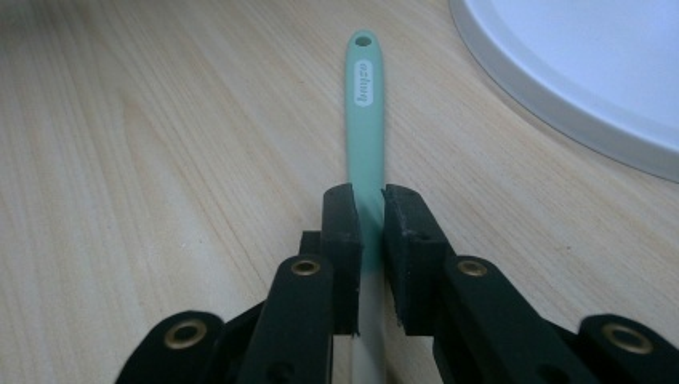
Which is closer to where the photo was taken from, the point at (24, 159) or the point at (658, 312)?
point at (658, 312)

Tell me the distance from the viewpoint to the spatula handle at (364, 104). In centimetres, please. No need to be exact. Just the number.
13

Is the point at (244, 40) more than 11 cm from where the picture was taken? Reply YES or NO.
YES

